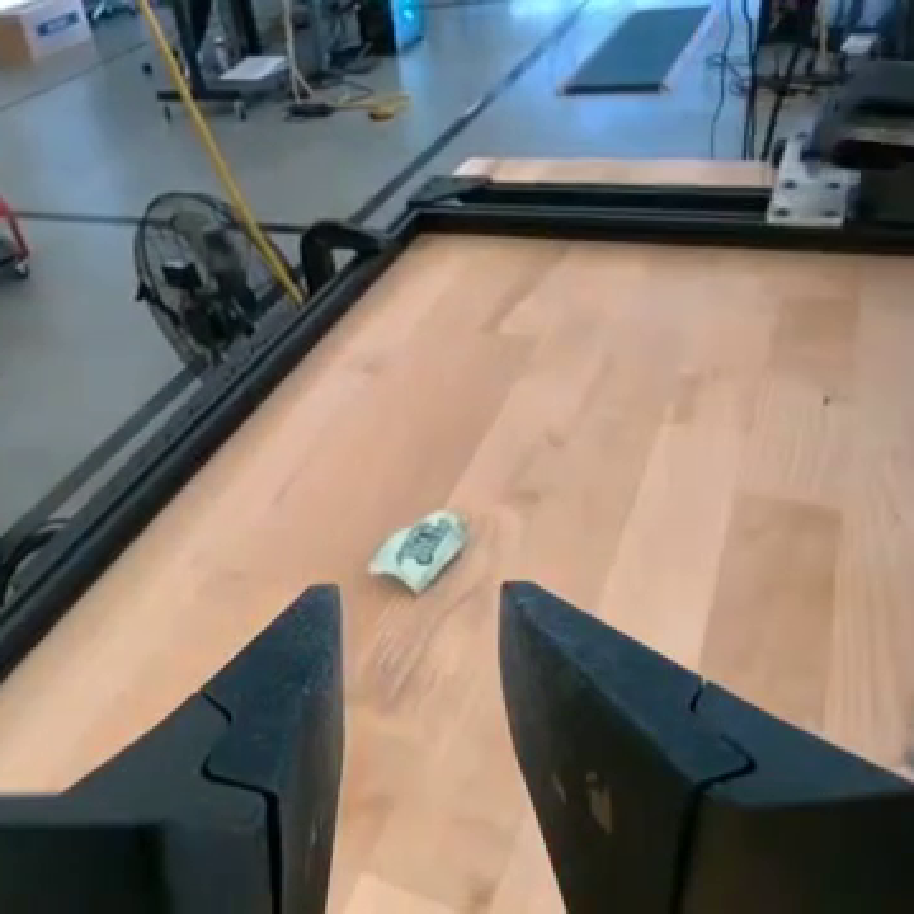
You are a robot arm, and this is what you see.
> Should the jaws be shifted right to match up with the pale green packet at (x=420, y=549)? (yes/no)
yes
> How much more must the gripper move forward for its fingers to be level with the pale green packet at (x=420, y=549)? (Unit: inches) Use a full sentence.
Along where the gripper points, the separation between its tips and the pale green packet at (x=420, y=549) is 11.2 in.
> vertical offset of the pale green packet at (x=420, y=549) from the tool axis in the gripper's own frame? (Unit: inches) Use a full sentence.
The gripper's vertical error to the pale green packet at (x=420, y=549), expressed in its own frame, is 5.0 in down.
